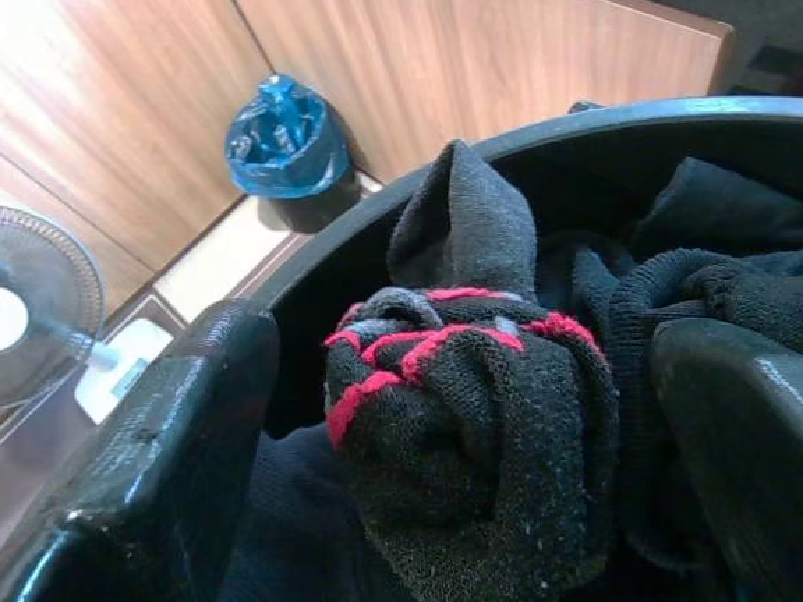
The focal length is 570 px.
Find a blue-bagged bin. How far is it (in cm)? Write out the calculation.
Location: (286, 135)
Endpoints: (265, 197), (331, 113)
Size in the image = √((331 - 265)² + (197 - 113)²) = 107 px
True size ≈ 21.5 cm
Distance = focal length × true size / size in the image = 570 × 21.5 / 107 = 114.5 cm
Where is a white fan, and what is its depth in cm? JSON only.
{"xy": [4, 315], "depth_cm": 82.2}
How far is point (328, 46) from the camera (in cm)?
93.7
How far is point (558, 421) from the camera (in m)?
0.081
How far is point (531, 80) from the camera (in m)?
0.645
